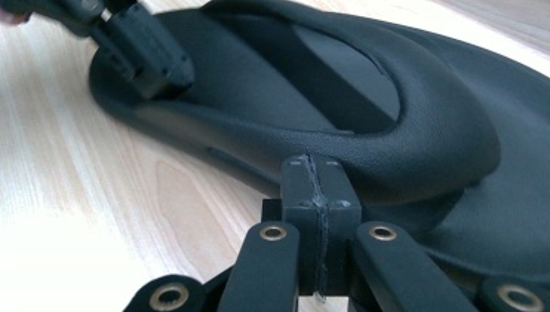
Question: hey which is further back, pixel (82,204) or pixel (21,158)
Answer: Pixel (21,158).

Question: How far does the camera sit from pixel (234,247) (centimetres)?
Answer: About 15.7 centimeters.

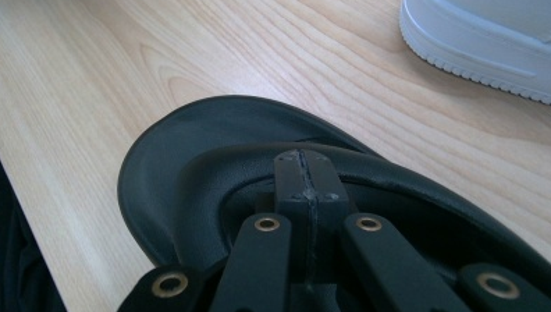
Question: hey which is further back, pixel (487,250) or pixel (433,78)
Answer: Pixel (433,78).

Question: How far does the camera sit from pixel (345,162) (centimetres)?
Answer: About 10.4 centimeters.

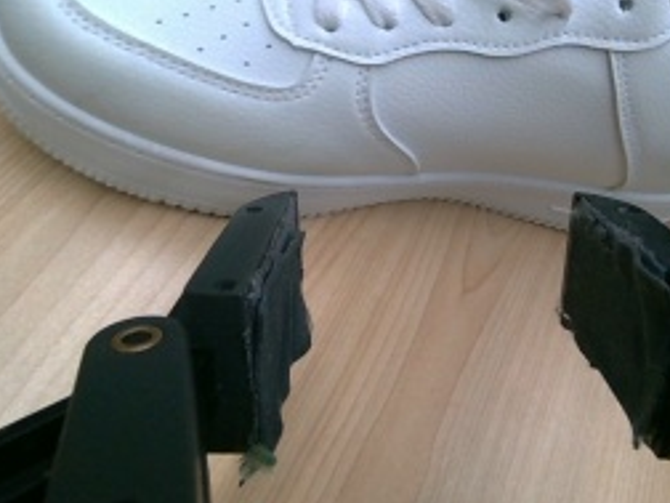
Question: hey which is further back, pixel (541,176) or pixel (349,17)
Answer: Pixel (541,176).

Question: How far does the camera sit from pixel (179,118) (centimetres)?
Answer: About 16.2 centimeters.

